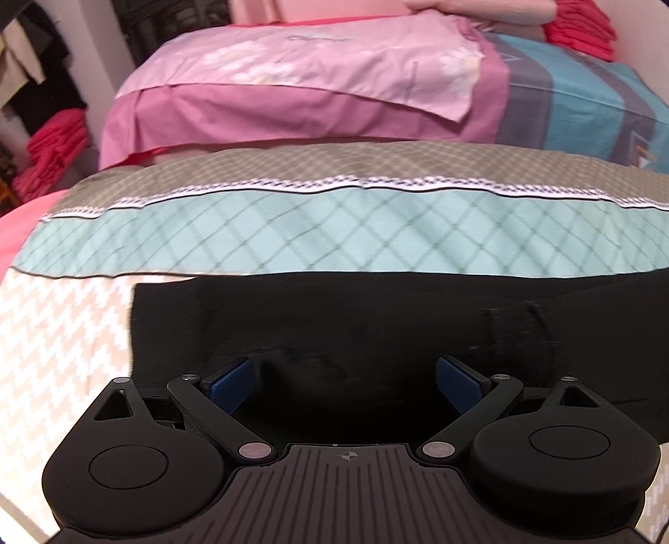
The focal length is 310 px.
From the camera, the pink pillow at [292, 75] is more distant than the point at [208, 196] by 11.5in.
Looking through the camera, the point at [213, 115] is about 23.3in away.
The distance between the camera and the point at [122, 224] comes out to 10.0in.
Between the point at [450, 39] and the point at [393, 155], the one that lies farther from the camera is the point at [450, 39].
